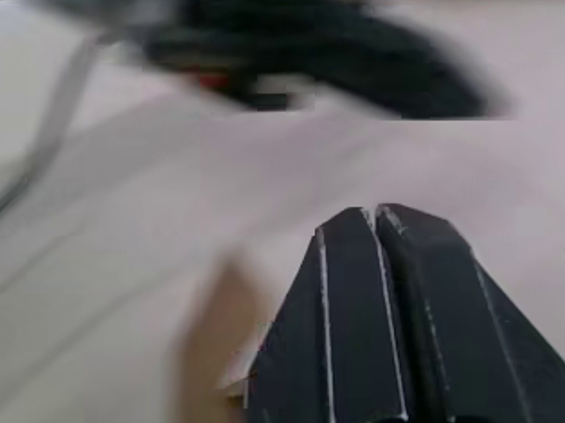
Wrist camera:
Depth comparison of the point at (33, 287) and the point at (382, 351): the farther is the point at (33, 287).
The camera is separated from the point at (218, 60) by 260 mm.
Of the point at (495, 324) and the point at (49, 252), the lower depth value goes to the point at (495, 324).
Checking the point at (87, 254) against the point at (281, 74), the farther from the camera turns out to be the point at (87, 254).
